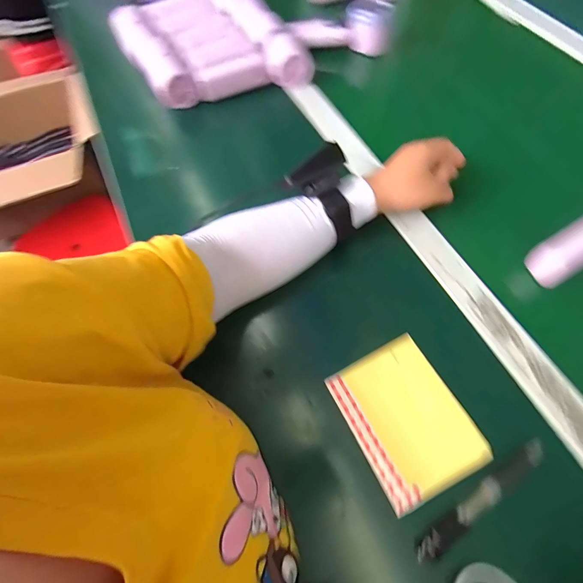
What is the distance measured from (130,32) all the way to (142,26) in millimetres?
39

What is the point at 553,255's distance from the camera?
347 millimetres

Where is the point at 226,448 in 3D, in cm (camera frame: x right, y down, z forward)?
(-4.5, 10.8, 22.9)

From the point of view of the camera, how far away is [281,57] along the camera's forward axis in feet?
1.622

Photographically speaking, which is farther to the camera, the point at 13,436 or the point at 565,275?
the point at 565,275

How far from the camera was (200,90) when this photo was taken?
1.680 ft

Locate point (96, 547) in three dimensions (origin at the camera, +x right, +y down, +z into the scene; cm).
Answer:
(-9.0, 11.8, 15.4)

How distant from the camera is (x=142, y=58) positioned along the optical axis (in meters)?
0.629

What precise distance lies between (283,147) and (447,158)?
12.49 inches

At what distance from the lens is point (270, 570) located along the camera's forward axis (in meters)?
0.221

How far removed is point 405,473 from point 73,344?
277 millimetres

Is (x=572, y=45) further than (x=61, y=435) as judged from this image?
Yes

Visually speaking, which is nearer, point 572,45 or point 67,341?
point 67,341

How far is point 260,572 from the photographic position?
8.40 inches

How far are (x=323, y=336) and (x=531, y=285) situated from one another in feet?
0.853

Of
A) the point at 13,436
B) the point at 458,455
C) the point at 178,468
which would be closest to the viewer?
the point at 13,436

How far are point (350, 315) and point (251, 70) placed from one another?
403mm

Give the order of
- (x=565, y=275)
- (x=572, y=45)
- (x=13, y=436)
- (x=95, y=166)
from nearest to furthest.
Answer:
(x=13, y=436) < (x=565, y=275) < (x=572, y=45) < (x=95, y=166)

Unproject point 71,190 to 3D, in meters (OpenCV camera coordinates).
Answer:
(-0.560, -0.257, 0.847)

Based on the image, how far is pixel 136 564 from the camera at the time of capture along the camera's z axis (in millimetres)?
162

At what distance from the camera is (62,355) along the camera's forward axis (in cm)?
17.6

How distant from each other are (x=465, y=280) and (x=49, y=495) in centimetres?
38.9

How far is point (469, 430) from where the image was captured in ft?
0.982
